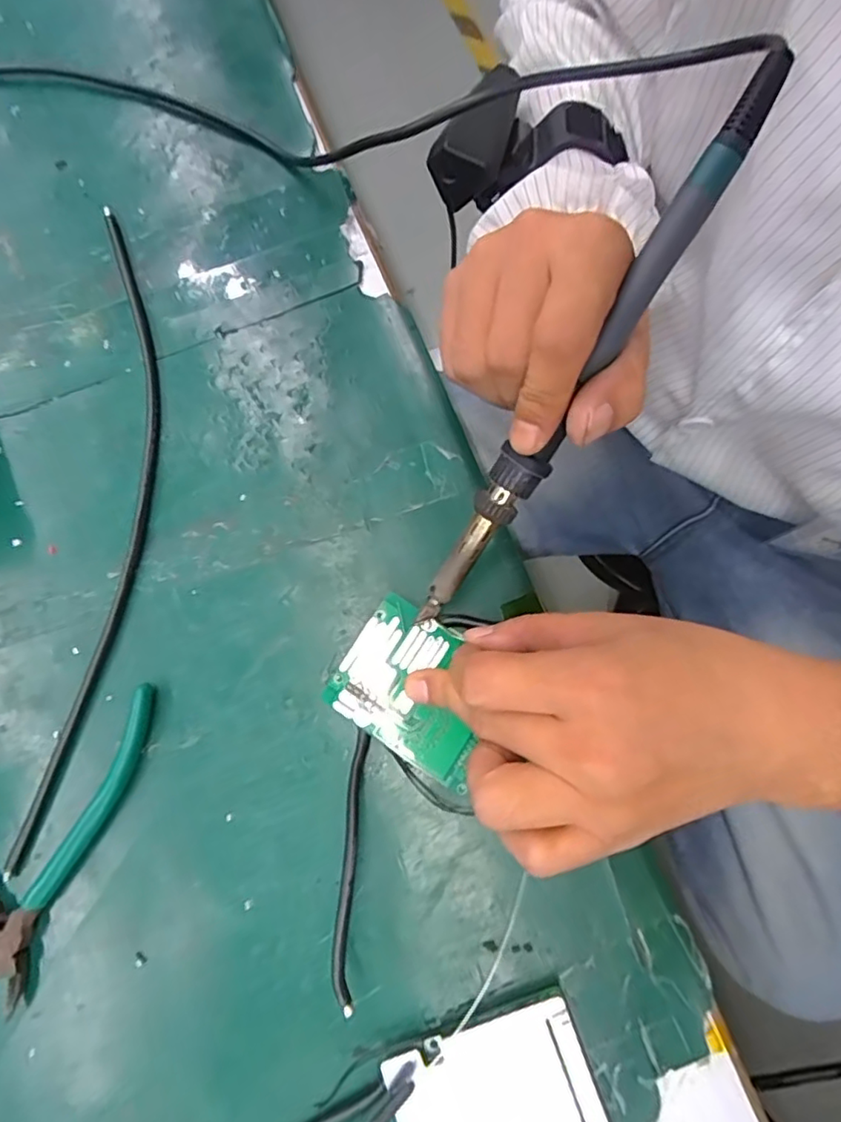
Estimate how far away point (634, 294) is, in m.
0.221
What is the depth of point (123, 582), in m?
0.302
